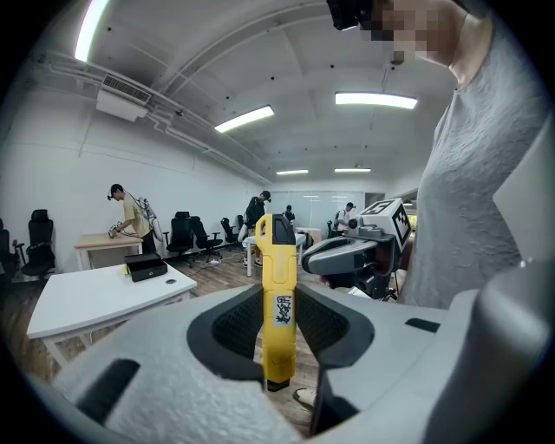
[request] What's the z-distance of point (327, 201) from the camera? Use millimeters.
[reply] 5361 millimeters or so.
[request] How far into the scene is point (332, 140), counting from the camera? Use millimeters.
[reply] Point (332, 140) sits about 3695 millimeters away.
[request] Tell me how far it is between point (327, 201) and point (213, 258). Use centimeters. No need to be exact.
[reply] Roughly 474 centimeters in a straight line.
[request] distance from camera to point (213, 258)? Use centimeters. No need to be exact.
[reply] About 303 centimeters.
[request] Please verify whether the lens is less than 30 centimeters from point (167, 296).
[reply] No
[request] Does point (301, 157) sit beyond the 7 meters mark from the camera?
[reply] No
